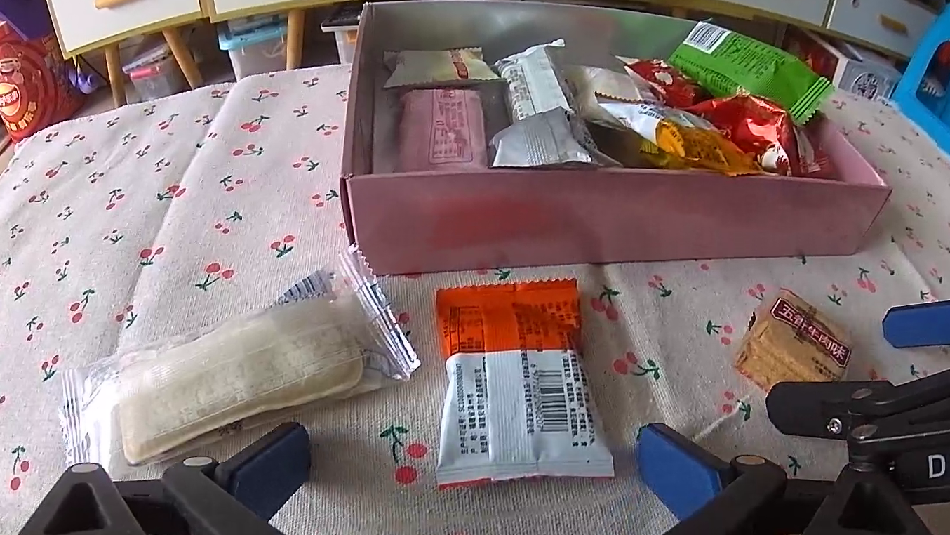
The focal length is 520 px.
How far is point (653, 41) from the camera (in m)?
0.310
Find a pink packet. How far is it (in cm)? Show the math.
Position in the image: (440, 123)
Opposite edges: (398, 130), (484, 130)
Size in the image = 484 - 398 = 86 px
Physical size ≈ 3.6 cm
Depth = focal length * physical size / size in the image = 520 * 3.6 / 86 = 21.8 cm
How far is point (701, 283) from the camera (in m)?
0.198
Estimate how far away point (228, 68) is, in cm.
102.6
